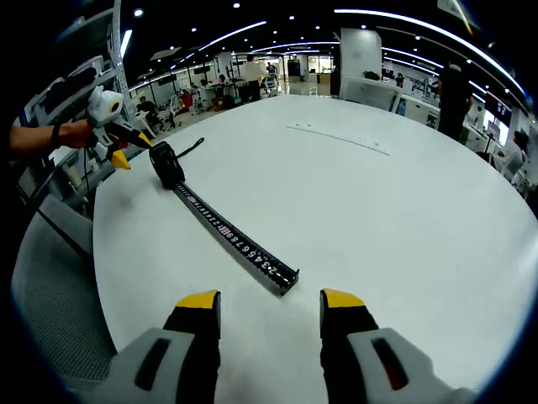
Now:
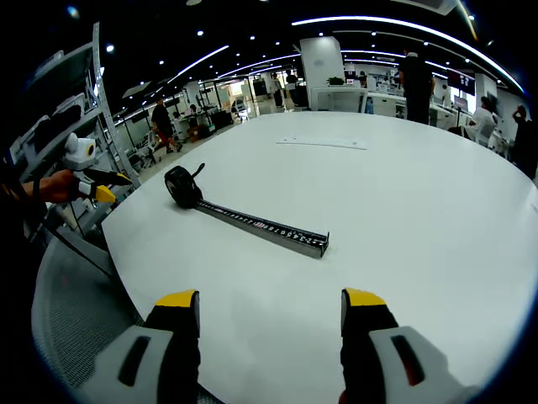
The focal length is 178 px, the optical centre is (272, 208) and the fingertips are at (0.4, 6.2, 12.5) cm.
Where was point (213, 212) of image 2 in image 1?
[187, 201]
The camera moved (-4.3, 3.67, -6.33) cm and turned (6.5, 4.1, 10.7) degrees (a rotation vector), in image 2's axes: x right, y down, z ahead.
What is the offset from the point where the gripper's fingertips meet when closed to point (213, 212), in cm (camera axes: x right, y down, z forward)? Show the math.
Same point in image 1: (187, 201)
Lens distortion: too large to triangulate
Estimated depth ≈ 30.6 cm
Right of the camera ≈ -10.4 cm
Down from the camera ≈ 0.8 cm
From the fingertips = (right, down, depth) - fingertips = (-10.4, 0.8, 30.6) - (0.4, 6.2, 12.5) = (-10.8, -5.4, 18.1) cm
If I closed now, would that point be between the fingertips? no
